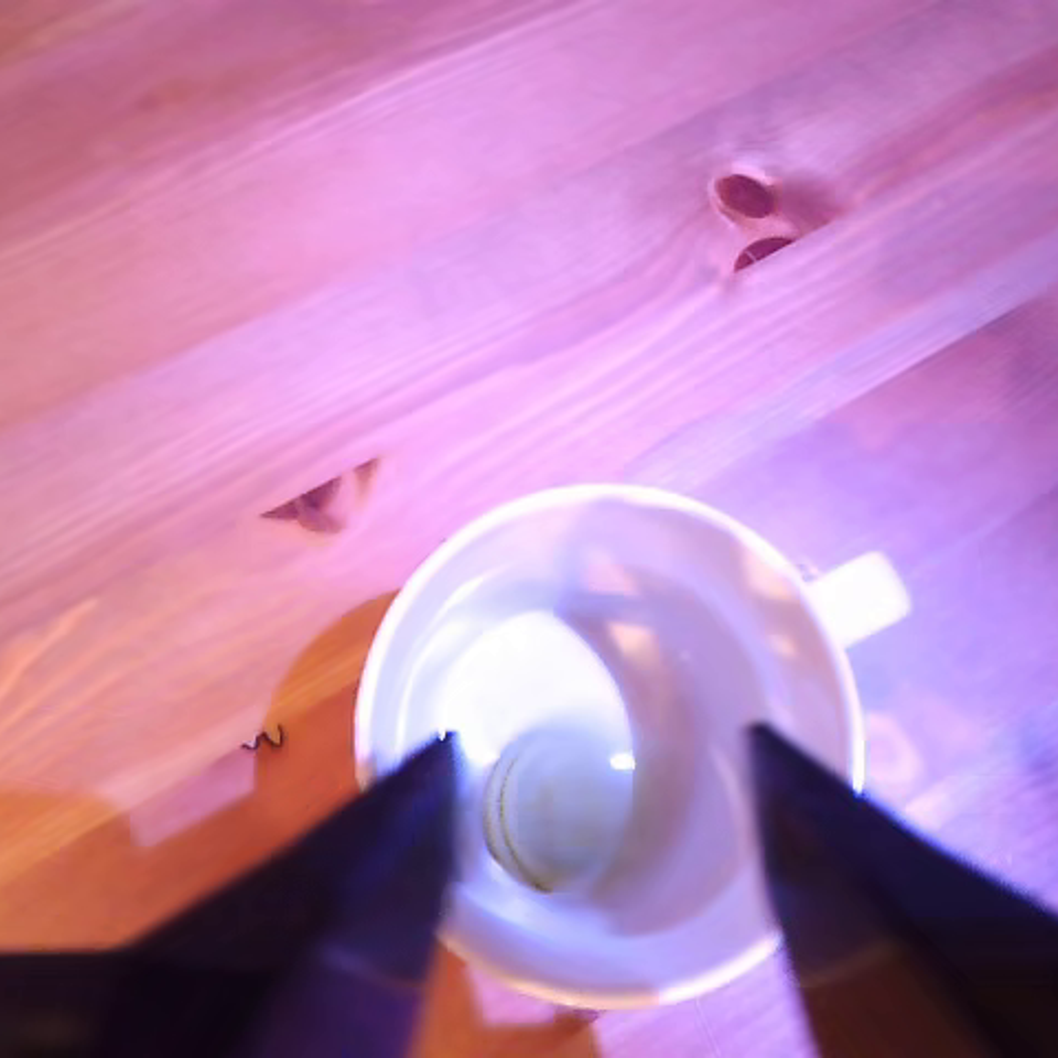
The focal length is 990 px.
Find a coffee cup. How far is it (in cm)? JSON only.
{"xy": [752, 660], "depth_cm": 18.7}
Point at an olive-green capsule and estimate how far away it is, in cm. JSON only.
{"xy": [554, 807], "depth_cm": 22.3}
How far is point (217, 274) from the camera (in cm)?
25.6
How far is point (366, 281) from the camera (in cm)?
26.0
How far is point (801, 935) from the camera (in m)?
0.104
